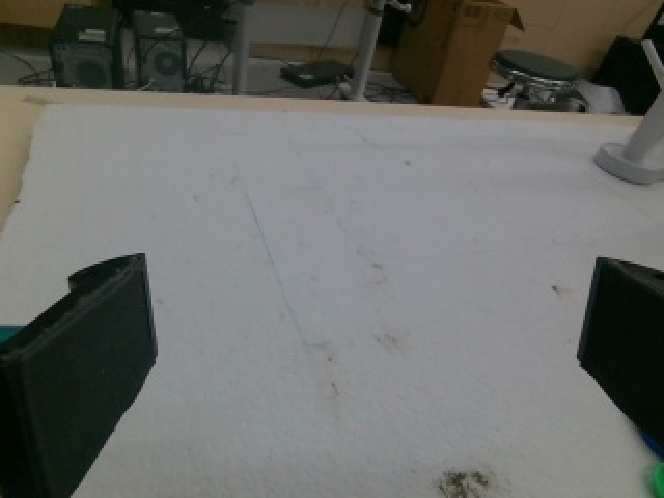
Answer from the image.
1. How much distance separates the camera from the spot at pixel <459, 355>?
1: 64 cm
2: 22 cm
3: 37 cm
2
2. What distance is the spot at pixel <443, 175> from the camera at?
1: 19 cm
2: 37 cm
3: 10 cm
2
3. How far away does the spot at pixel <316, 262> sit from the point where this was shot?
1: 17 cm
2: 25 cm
2
